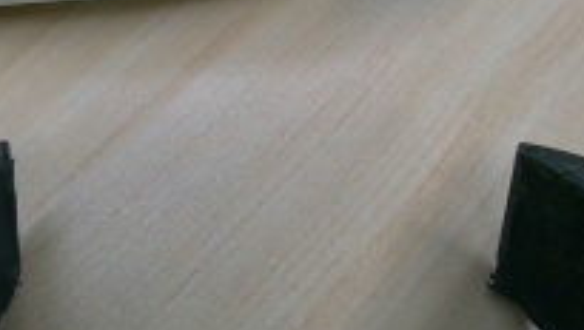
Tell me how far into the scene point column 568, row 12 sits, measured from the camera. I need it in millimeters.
Around 139 mm
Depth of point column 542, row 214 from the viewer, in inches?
Around 3.4 in
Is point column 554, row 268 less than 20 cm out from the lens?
Yes
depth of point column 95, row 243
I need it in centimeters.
Around 10.4 cm
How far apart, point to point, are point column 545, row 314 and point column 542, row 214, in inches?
Around 0.5 in
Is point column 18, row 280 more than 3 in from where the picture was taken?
Yes
